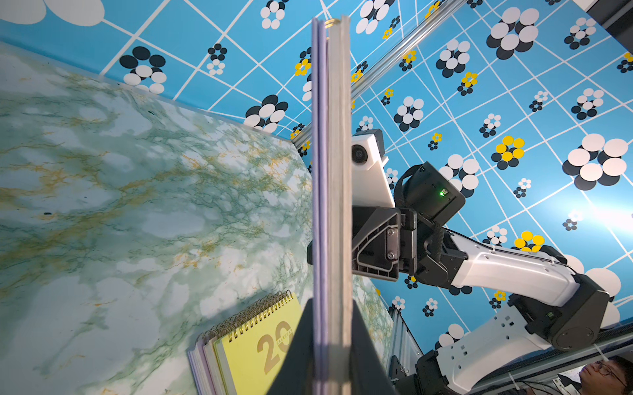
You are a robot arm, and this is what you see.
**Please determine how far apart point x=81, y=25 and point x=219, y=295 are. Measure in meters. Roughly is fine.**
0.42

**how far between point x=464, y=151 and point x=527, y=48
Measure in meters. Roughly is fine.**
0.34

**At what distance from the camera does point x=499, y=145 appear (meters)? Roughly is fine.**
0.71

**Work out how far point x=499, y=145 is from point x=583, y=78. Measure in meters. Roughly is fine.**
0.27

